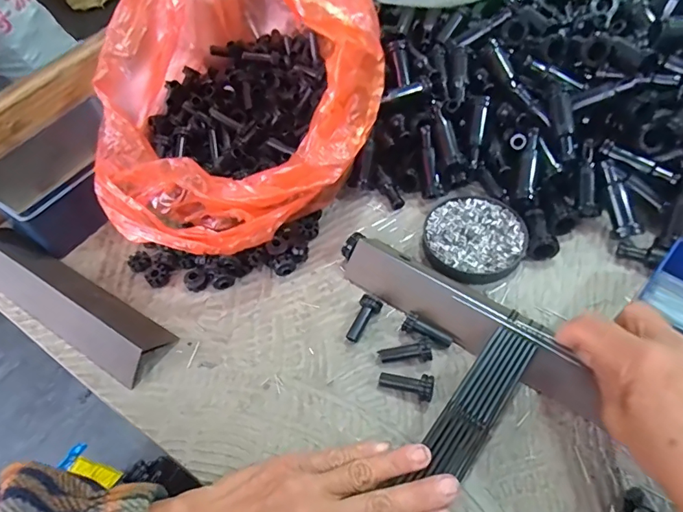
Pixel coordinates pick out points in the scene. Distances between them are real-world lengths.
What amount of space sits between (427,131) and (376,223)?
97 millimetres

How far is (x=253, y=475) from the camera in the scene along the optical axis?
288 millimetres

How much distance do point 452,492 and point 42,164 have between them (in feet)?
1.64

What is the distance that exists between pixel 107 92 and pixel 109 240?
0.14m

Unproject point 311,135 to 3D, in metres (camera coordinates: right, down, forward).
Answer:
(-0.024, -0.096, 0.373)

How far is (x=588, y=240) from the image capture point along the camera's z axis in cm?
40.1

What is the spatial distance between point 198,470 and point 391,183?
287mm

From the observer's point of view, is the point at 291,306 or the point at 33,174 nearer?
the point at 291,306

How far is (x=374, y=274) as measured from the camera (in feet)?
1.26

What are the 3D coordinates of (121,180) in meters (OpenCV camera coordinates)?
(-0.171, -0.059, 0.364)

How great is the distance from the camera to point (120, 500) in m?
0.27

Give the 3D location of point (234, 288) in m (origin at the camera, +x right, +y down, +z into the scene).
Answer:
(-0.092, 0.028, 0.402)

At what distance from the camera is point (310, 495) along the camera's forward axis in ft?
0.88

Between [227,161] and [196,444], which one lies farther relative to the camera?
[227,161]

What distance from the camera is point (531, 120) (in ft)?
1.36

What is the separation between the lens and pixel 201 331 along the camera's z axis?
14.89 inches

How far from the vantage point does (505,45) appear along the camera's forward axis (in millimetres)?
456

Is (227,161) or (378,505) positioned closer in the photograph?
(378,505)

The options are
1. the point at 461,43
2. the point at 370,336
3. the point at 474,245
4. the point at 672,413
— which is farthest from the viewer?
the point at 461,43

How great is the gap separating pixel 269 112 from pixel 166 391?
281 millimetres

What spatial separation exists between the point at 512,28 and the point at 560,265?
23.9cm

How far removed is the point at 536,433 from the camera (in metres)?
0.31

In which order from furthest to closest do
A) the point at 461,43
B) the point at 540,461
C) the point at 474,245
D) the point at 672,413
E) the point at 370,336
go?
the point at 461,43 → the point at 474,245 → the point at 370,336 → the point at 540,461 → the point at 672,413
